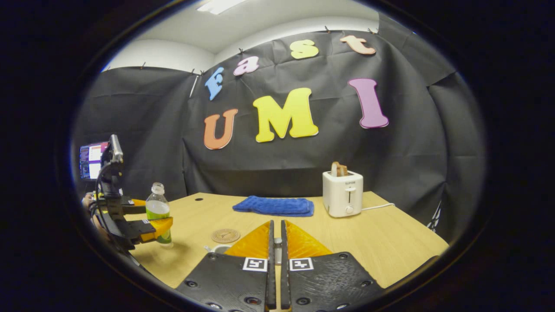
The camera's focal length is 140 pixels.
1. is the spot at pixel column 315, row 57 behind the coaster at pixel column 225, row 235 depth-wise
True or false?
True.
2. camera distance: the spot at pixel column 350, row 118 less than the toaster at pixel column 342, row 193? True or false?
False.
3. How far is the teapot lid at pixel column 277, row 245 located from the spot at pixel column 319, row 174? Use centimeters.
59.1 centimeters.
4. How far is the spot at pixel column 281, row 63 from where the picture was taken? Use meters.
0.729 meters.
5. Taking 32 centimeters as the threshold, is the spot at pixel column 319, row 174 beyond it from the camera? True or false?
True.
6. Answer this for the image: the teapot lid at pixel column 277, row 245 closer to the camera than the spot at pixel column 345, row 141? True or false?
True.
